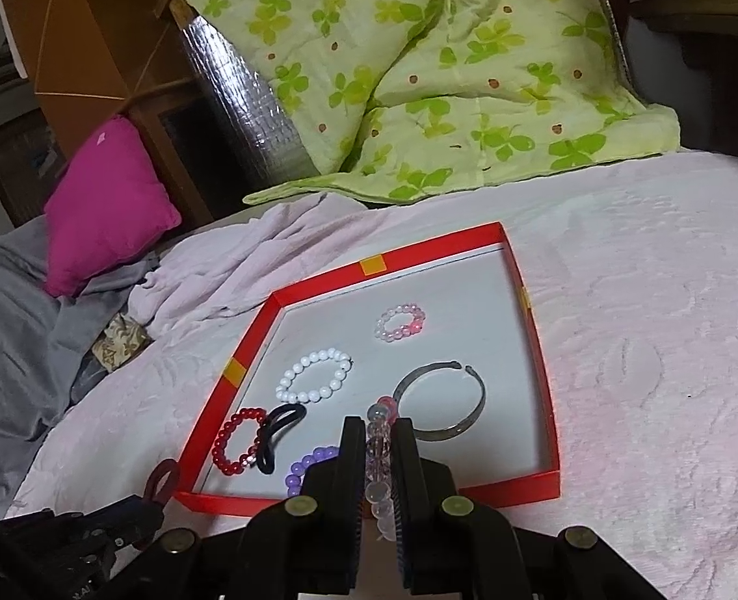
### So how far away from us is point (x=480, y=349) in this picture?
Looking through the camera, point (x=480, y=349) is about 0.279 m away.

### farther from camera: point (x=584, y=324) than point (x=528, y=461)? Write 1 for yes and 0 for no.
1

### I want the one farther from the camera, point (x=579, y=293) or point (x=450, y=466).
As for point (x=579, y=293) and point (x=450, y=466), the farther away is point (x=579, y=293).

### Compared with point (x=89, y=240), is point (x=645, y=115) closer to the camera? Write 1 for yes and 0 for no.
1

